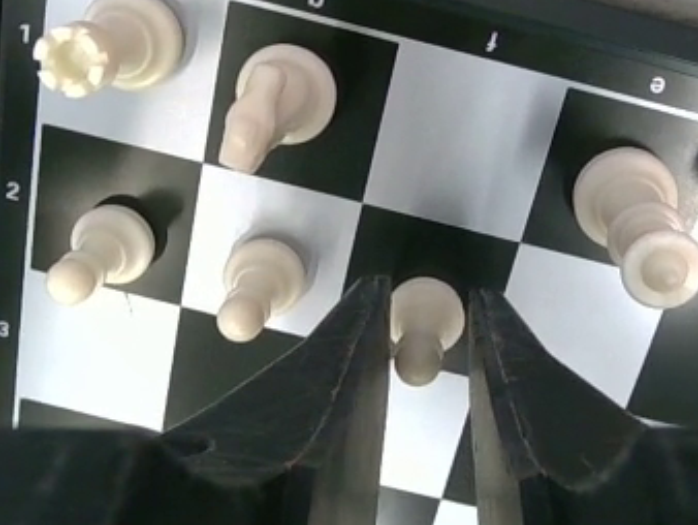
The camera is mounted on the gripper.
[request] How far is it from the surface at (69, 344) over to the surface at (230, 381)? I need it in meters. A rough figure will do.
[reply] 0.03
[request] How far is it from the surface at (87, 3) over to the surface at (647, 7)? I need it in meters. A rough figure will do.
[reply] 0.11
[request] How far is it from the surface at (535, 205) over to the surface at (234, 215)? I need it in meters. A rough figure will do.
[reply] 0.06
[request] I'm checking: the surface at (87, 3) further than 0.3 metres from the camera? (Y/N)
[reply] N
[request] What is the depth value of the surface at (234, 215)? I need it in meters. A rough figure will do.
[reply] 0.16
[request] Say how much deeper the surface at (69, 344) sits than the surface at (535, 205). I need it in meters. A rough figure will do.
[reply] 0.03
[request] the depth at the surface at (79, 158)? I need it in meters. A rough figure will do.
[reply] 0.16
